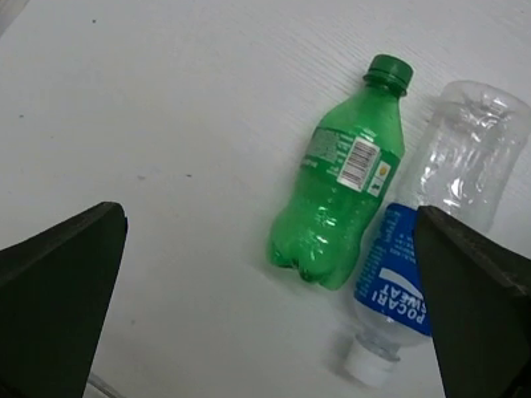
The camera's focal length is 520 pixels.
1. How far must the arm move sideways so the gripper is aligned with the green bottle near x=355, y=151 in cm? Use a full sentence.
The off-center distance of the green bottle near x=355, y=151 from the gripper centerline is 4.8 centimeters to the right.
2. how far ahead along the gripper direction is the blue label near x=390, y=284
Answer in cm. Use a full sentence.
In the gripper's forward direction, the gap from the tips to the blue label near x=390, y=284 measures 6.3 centimeters.
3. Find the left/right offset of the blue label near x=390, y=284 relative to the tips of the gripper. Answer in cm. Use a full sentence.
Measured left/right from the fingertips, the blue label near x=390, y=284 sits 7.1 centimeters to the right.
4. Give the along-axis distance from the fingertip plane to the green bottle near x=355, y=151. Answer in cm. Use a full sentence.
The approach depth from the fingertips to the green bottle near x=355, y=151 is about 12.7 centimeters.
